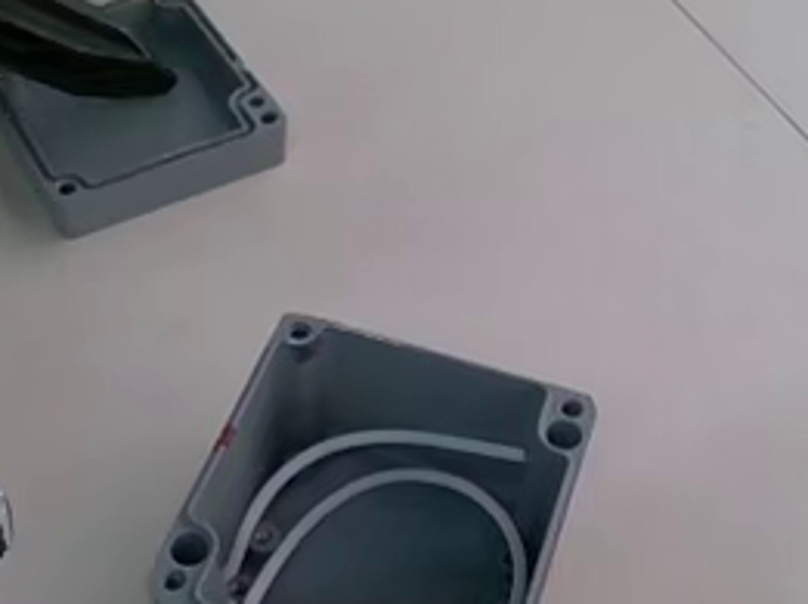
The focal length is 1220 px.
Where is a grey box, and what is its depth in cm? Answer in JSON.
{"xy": [391, 590], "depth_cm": 26.9}
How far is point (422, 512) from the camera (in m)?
0.276
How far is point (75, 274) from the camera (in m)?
0.347
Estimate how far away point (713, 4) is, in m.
0.432
